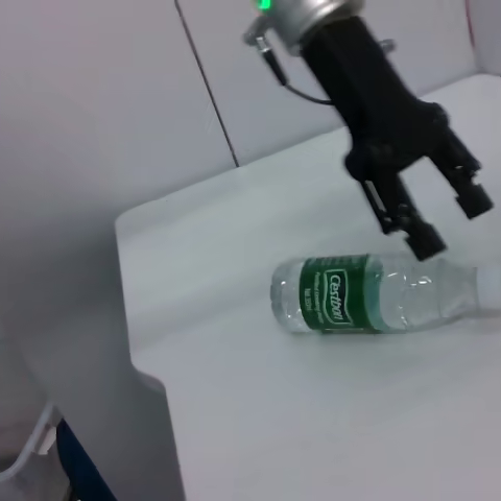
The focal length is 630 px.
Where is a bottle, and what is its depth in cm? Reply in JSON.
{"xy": [373, 292], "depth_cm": 46.3}
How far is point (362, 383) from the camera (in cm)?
44.7
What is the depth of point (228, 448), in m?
0.430
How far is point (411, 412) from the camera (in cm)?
41.0
